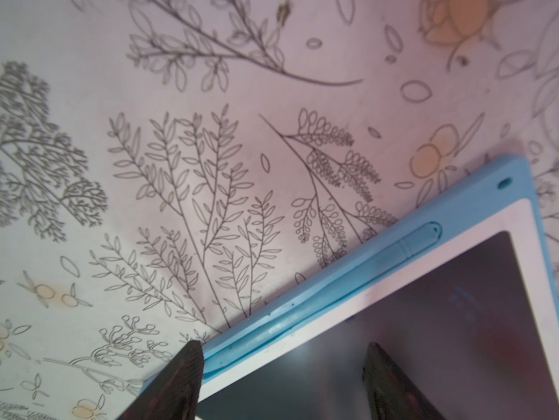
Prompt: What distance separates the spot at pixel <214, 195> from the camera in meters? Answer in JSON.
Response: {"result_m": 0.081}

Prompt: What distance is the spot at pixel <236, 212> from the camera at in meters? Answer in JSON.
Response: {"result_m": 0.084}

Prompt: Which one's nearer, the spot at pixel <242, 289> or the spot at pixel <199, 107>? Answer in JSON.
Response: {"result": "spot at pixel <199, 107>"}

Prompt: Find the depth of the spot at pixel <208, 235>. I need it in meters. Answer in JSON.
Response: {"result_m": 0.087}

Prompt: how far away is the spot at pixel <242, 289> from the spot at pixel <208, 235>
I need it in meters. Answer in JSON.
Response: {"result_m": 0.026}

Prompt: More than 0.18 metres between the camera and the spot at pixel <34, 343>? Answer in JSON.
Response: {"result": false}

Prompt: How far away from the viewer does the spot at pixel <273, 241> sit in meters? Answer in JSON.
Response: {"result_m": 0.088}

